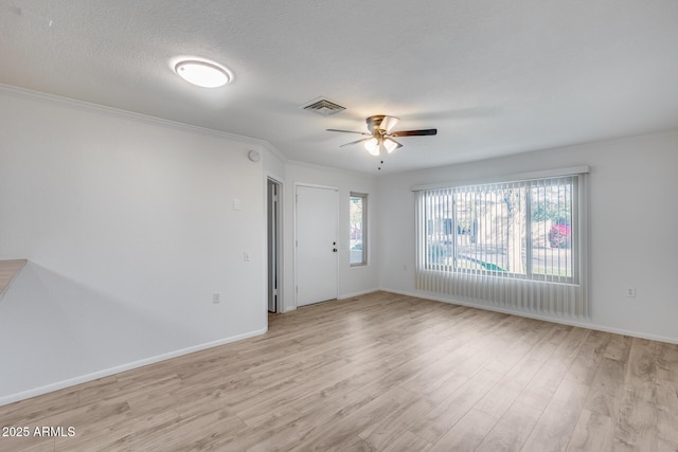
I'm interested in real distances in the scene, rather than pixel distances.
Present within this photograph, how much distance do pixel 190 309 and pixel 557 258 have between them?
488 centimetres

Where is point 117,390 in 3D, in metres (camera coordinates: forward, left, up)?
(2.58, 1.89, -1.40)

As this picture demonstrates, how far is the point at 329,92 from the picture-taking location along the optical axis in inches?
98.7

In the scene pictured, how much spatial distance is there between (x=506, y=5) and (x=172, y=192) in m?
3.25

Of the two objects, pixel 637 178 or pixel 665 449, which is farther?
pixel 637 178

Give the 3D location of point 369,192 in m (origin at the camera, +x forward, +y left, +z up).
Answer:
(6.43, -0.64, 0.72)

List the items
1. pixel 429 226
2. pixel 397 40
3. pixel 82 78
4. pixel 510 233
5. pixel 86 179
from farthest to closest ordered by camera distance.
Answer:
pixel 429 226 > pixel 510 233 > pixel 86 179 > pixel 82 78 > pixel 397 40

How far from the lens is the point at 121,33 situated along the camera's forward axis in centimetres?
176

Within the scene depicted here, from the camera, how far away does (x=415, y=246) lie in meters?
5.91

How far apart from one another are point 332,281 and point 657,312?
14.7 ft

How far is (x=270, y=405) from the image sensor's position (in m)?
2.34

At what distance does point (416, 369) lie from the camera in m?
2.92

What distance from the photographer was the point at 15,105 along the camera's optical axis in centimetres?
246

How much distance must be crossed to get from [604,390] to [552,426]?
0.87 m

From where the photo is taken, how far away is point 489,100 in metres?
2.67

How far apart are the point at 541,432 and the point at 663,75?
8.95 feet

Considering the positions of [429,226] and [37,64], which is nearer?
[37,64]

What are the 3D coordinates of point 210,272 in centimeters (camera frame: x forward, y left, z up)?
(352, 150, -54)

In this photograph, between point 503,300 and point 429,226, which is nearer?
point 503,300

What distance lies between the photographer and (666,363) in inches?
119

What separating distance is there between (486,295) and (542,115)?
119 inches

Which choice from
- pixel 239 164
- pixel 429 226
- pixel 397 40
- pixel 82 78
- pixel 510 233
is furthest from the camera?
pixel 429 226

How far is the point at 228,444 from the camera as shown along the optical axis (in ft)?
6.32
